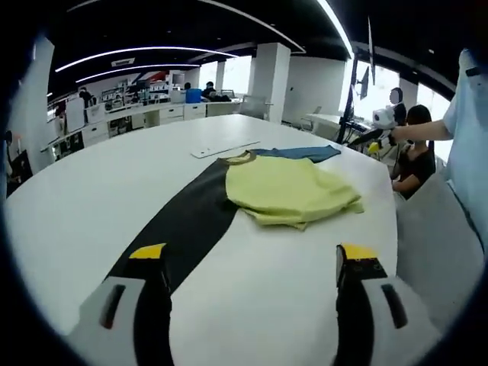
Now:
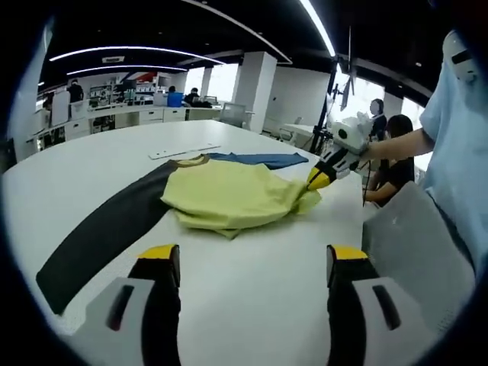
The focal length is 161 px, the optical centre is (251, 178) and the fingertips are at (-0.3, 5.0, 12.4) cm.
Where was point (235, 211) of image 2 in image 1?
[302, 205]
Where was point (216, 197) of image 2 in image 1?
[278, 193]
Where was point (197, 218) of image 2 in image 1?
[267, 214]
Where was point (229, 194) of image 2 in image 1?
[288, 190]
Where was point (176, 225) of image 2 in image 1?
[250, 223]
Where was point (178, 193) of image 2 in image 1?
[239, 191]
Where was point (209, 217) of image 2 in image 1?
[279, 213]
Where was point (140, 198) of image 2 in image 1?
[205, 199]
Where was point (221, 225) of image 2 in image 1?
[295, 219]
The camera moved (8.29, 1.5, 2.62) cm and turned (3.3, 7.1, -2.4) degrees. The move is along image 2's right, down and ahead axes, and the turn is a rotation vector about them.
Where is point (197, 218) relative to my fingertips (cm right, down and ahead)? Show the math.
Same point in image 1: (267, 214)
Lens distortion: too large to triangulate
Depth by eye ≈ 23.8 cm
Right of the camera ≈ -8.6 cm
Down from the camera ≈ 6.3 cm
From the fingertips = (right, down, depth) - fingertips = (-8.6, 6.3, 23.8) - (-0.3, 5.0, 12.4) = (-8.3, 1.3, 11.4) cm
Between the fingers? no
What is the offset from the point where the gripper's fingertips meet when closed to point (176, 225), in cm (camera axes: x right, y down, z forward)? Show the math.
Same point in image 1: (250, 223)
Lens distortion: too large to triangulate
Depth by eye ≈ 23.1 cm
Right of the camera ≈ -12.1 cm
Down from the camera ≈ 7.5 cm
From the fingertips = (right, down, depth) - fingertips = (-12.1, 7.5, 23.1) - (-0.3, 5.0, 12.4) = (-11.8, 2.5, 10.7) cm
Between the fingers? no
